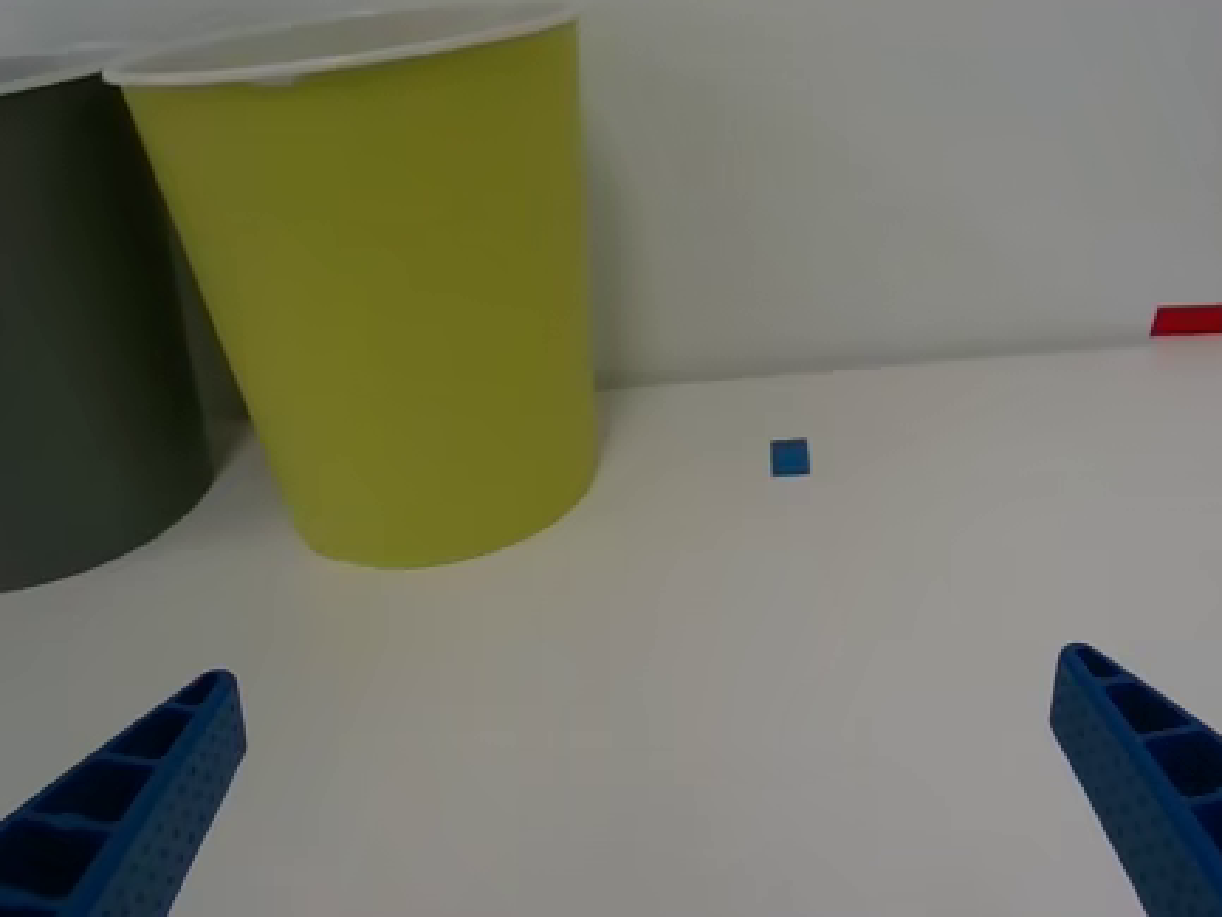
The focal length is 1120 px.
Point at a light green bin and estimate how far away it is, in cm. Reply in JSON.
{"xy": [388, 297], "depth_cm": 46.4}
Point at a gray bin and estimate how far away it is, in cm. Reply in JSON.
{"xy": [63, 328], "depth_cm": 53.0}
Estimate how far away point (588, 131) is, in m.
0.609
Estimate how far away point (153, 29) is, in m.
0.631
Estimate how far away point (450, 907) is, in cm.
34.1
